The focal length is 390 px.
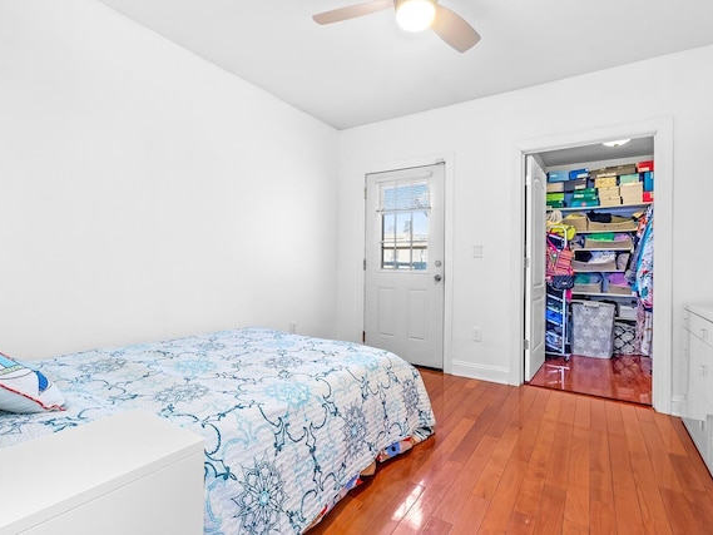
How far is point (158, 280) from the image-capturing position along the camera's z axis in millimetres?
2553

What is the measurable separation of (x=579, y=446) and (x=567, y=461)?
0.23 meters

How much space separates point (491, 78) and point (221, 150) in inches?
86.0

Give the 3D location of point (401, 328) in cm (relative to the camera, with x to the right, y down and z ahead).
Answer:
(45, 61, 387)

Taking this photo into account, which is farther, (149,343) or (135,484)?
(149,343)

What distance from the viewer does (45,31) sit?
2027 mm

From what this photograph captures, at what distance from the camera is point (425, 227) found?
3.76 meters

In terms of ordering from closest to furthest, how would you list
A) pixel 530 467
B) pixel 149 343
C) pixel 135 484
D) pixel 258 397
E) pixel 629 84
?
pixel 135 484 → pixel 258 397 → pixel 530 467 → pixel 149 343 → pixel 629 84

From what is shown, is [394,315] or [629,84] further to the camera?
[394,315]

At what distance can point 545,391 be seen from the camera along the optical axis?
3.11 m

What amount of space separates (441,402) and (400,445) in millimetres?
878

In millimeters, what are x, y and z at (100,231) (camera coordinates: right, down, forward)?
(-1500, -213, 2255)

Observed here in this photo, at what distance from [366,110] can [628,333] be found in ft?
12.5

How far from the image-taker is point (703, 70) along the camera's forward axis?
2.59 meters

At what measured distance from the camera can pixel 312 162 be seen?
12.7 feet

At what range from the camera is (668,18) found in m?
2.29

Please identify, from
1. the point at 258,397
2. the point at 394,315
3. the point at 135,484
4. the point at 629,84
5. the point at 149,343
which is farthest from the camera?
the point at 394,315

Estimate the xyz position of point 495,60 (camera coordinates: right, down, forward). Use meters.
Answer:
(1.00, -1.49, 2.79)

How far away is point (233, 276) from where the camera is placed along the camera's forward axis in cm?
306

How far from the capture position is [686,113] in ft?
8.62

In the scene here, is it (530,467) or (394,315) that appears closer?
(530,467)

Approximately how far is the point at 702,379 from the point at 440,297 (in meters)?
1.92

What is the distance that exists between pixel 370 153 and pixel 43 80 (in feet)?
8.90
